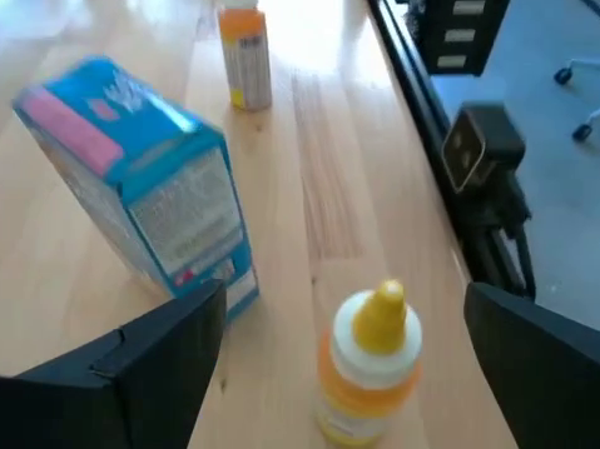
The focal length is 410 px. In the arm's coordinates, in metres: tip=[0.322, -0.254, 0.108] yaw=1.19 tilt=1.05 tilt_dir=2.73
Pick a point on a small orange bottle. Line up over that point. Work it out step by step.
Small orange bottle: at (368, 367)
Going straight down, the gripper lands at: (337, 328)
Gap right in the picture ≈ 0.008 m
Gap up in the picture ≈ -0.012 m
Picture right, in the arm's axes = (cos(yaw), sin(yaw)) = (cos(1.19), sin(1.19)) = (0.372, 0.928)
Picture up, in the arm's axes = (-sin(yaw), cos(yaw)) = (-0.928, 0.372)
Move = gap right × picture right + gap up × picture up = 0.008 × (0.372, 0.928) + (-0.012) × (-0.928, 0.372) = (0.014, 0.003) m
New position = tip + move = (0.322, -0.254) + (0.014, 0.003) = (0.336, -0.251) m
Distance to move = √(0.014² + 0.003²) = 0.014 m
Lined up before moving (within 0.02 m)? 0.014 < 0.02, so yes
